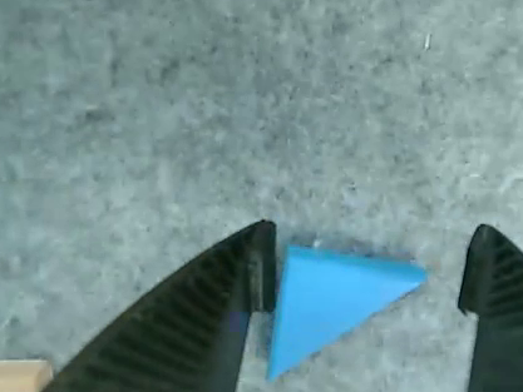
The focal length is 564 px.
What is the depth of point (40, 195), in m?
0.143
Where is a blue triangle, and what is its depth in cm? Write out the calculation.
Position in the image: (331, 299)
Edge pixels: (296, 245), (350, 330)
Apparent size = sqrt((350 - 296)^2 + (330 - 245)^2) = 101 px
Actual size ≈ 2.4 cm
Distance from the camera = focal length * actual size / apparent size = 564 * 2.4 / 101 = 13.4 cm
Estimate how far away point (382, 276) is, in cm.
13.6
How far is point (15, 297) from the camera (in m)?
0.147
